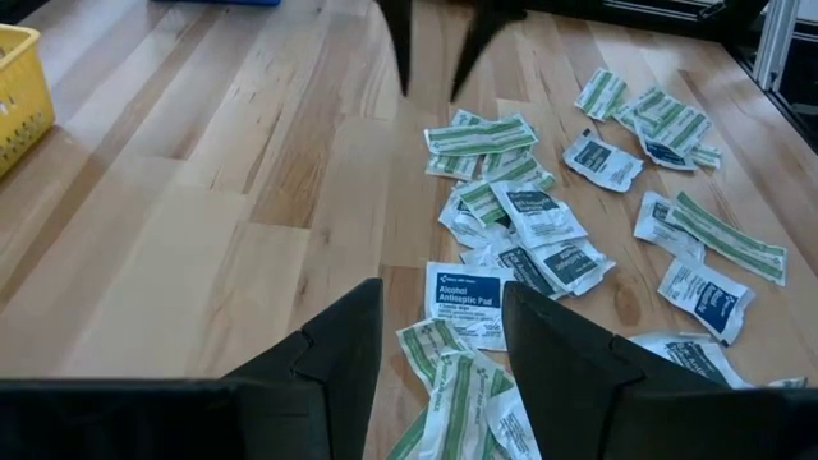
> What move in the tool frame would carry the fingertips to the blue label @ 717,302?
Right: 184 millimeters, then down: 75 millimeters, then forward: 134 millimeters.
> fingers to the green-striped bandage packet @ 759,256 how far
Approximately 303 millimeters.
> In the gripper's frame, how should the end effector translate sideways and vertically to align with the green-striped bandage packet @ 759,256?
Right: 240 millimeters, then down: 61 millimeters.
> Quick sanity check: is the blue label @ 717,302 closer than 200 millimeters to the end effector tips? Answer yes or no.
no
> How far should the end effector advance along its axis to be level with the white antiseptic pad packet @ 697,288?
About 142 millimeters.
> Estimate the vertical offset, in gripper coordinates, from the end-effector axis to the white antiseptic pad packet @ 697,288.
Down: 69 millimeters.
